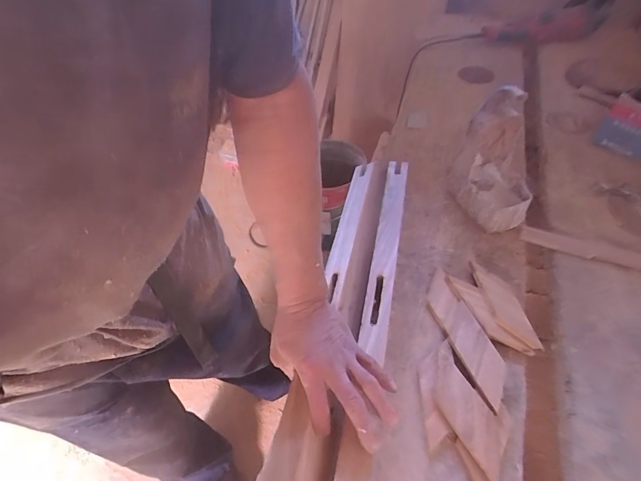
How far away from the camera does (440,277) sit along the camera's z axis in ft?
2.08

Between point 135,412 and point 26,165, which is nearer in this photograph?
point 26,165

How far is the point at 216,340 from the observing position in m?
0.62

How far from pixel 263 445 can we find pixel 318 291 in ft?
2.83

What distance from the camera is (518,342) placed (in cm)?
54.7

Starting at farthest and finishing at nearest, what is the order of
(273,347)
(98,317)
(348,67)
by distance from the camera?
(348,67) > (273,347) > (98,317)

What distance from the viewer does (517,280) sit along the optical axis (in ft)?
2.10

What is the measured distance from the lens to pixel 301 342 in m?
0.41

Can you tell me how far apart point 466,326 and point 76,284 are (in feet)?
1.66

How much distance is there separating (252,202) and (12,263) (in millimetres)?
225

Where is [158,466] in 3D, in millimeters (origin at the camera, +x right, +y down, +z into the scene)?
(-309, 430, 686)

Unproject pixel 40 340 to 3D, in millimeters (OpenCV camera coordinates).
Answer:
(-204, 73, 263)

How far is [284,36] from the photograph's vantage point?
0.30m

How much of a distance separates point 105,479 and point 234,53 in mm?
1254

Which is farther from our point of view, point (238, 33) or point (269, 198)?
point (269, 198)

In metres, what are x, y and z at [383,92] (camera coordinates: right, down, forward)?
(0.332, -0.784, 1.904)

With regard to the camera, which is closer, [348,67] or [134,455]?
[134,455]

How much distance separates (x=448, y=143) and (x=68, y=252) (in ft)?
2.76

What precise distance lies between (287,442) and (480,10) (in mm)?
1587

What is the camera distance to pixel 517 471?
0.45 meters

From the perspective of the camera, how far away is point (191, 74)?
239 mm

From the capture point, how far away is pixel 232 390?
3.779 feet

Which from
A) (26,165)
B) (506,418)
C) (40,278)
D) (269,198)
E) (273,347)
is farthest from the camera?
(506,418)
